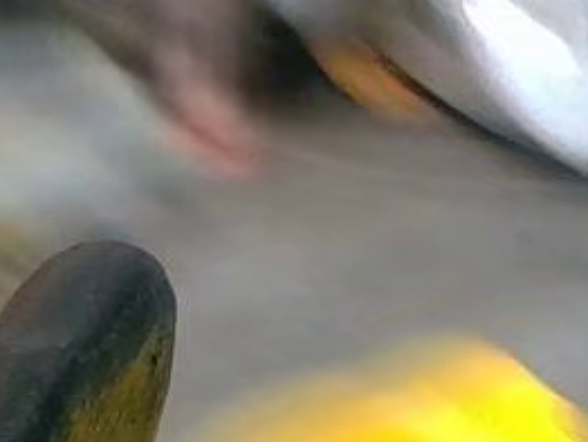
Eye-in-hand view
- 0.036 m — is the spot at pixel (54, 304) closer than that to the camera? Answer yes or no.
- No
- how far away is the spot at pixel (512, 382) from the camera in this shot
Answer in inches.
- 10.2 in
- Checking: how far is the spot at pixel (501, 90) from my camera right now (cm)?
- 47.2 cm
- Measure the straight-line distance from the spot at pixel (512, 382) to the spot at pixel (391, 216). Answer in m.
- 0.218 m
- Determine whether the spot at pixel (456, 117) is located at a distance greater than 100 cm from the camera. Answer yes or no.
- No
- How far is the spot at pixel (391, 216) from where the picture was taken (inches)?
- 18.6 in
